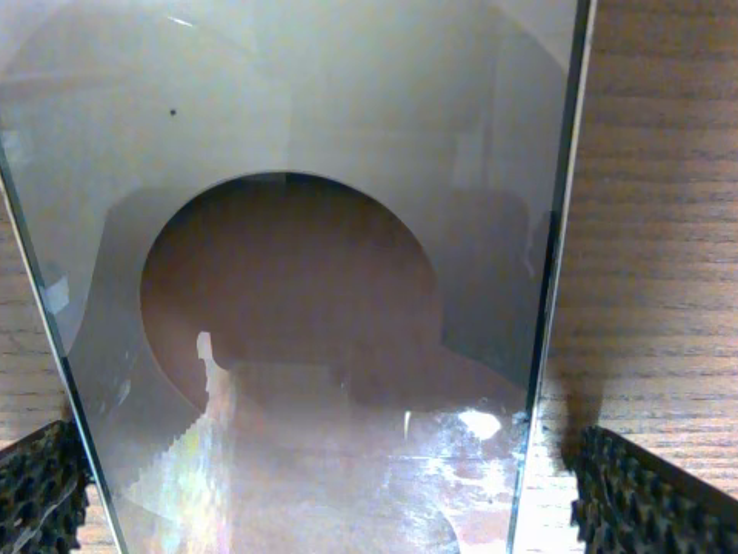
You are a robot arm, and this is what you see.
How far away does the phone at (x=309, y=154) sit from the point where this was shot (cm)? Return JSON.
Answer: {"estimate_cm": 7.1}
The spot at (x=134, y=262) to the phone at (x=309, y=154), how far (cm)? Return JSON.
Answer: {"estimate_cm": 3.3}
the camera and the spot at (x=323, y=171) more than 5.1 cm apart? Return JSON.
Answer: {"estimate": true}
